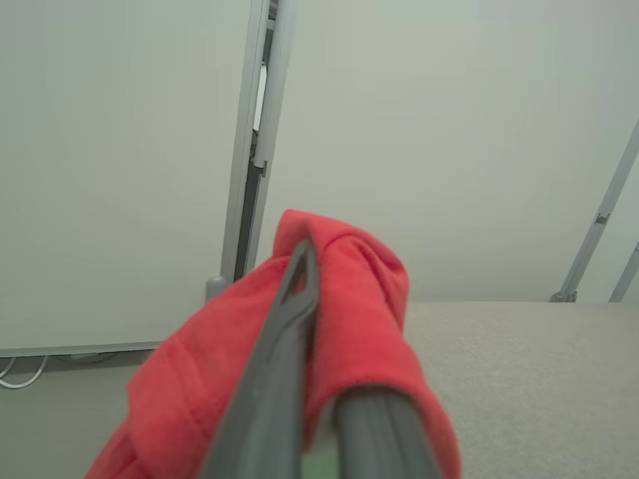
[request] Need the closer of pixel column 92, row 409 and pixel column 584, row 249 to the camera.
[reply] Pixel column 92, row 409.
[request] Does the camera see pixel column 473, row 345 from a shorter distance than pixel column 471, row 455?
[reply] No.
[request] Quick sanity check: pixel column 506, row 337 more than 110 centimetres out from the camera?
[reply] No.
